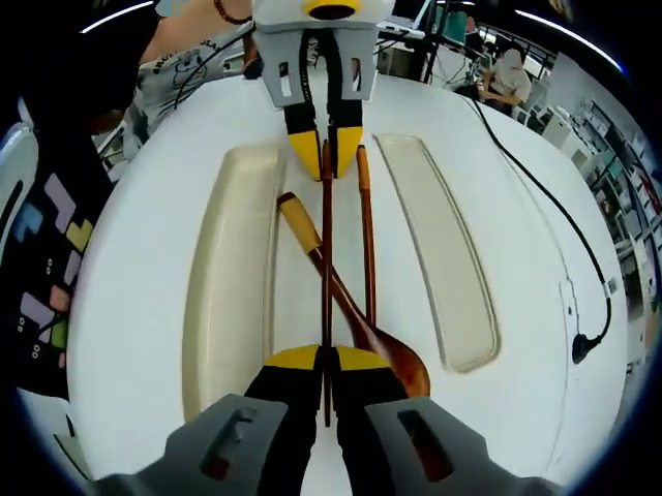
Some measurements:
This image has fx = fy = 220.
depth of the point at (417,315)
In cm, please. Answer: About 13.1 centimeters.
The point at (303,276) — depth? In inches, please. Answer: About 5.6 inches.
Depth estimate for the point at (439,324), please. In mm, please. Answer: About 127 millimeters.
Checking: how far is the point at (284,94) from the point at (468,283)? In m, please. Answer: About 0.196 meters.
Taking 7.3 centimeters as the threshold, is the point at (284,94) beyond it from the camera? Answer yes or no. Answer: Yes.
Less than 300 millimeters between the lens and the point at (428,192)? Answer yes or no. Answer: Yes.
